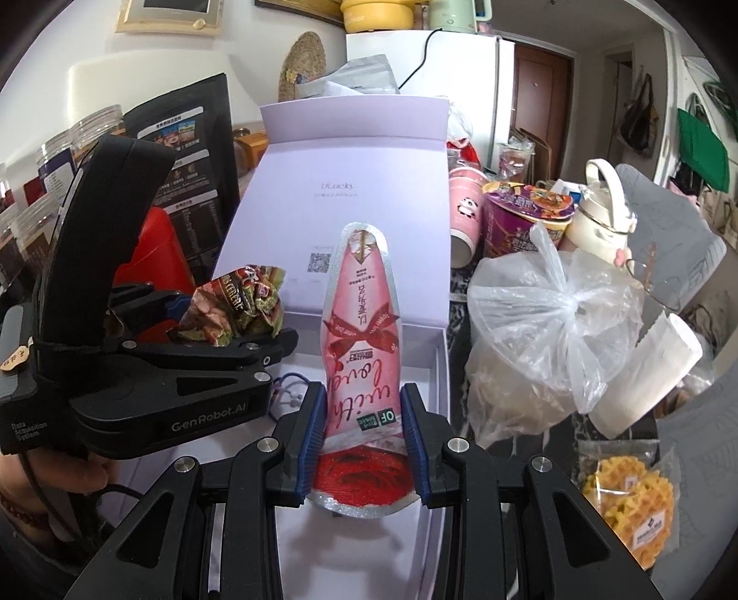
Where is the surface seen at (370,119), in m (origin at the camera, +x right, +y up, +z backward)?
(0.008, 0.224, -0.272)

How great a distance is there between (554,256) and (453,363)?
13.6 cm

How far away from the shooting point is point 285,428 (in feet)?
0.293

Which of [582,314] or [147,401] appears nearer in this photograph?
[147,401]

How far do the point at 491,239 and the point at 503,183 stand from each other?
108 millimetres

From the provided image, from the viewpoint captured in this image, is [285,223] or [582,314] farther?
[285,223]

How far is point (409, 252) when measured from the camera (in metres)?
0.236

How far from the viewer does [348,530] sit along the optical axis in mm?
156

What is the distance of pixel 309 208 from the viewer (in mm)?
263

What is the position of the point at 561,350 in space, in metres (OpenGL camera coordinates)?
(0.129, -0.023, -0.151)

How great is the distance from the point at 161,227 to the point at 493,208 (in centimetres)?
36.9

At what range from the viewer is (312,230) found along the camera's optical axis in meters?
0.254

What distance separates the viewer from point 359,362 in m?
0.126

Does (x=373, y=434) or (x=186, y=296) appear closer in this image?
(x=373, y=434)

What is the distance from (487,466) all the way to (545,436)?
0.191 metres

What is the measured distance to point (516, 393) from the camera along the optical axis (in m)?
0.168

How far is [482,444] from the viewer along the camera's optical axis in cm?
19.8
